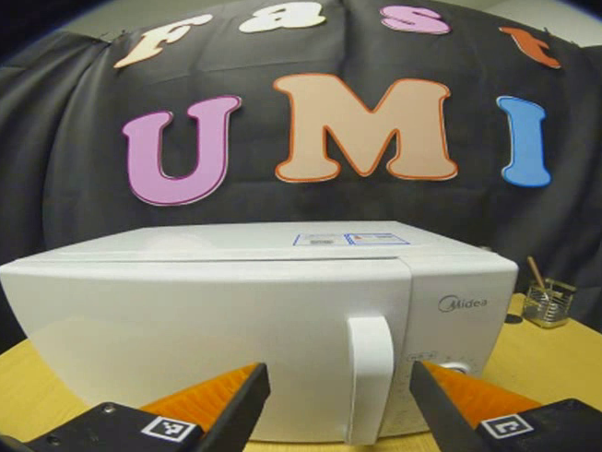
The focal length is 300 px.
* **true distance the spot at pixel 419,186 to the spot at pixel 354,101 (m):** 0.234
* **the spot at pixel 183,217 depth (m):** 0.590
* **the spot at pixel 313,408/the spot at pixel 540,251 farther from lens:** spot at pixel 540,251
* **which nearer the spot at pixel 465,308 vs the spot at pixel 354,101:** spot at pixel 465,308
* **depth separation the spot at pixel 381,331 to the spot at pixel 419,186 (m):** 0.394
